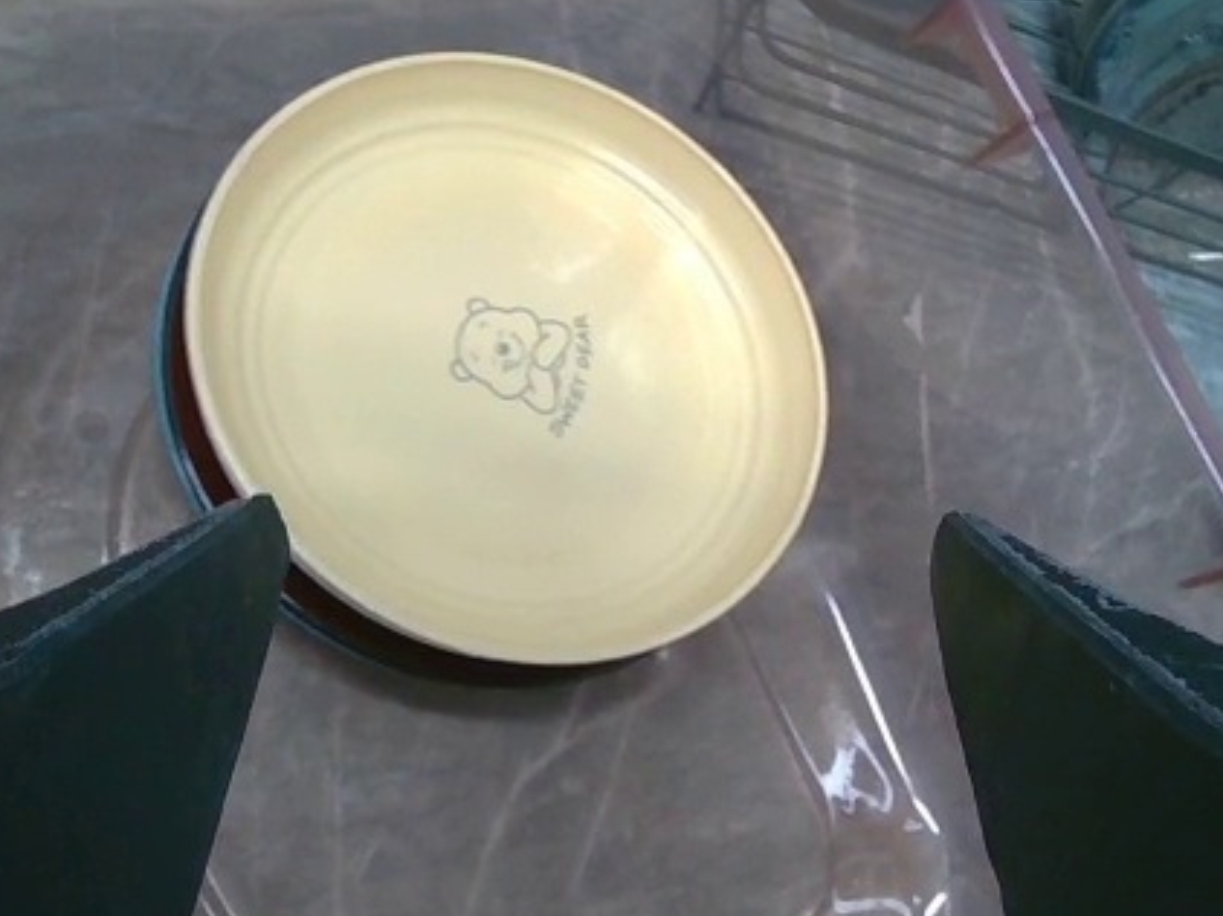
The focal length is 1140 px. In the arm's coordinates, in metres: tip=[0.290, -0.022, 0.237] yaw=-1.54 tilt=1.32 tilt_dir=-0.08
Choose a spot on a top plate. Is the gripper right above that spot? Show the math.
Top plate: at (499, 334)
Spot straight below the gripper: (323, 733)
Gap right in the image ~ 0.033 m
Gap up in the image ~ 0.120 m
Image right, in the arm's axes = (cos(yaw), sin(yaw)) = (cos(-1.54), sin(-1.54)) = (0.031, -1.000)
Image up, in the arm's axes = (-sin(yaw), cos(yaw)) = (1.000, 0.031)
Move = gap right * image right + gap up * image up = 0.033 * (0.031, -1.000) + 0.120 * (1.000, 0.031) = (0.121, -0.029) m
New position = tip + move = (0.290, -0.022) + (0.121, -0.029) = (0.411, -0.051) m
Length of the move = sqrt(0.121**2 + (-0.029)**2) = 0.124 m
Lined up (within 0.02 m)? 0.124 >= 0.02, so no
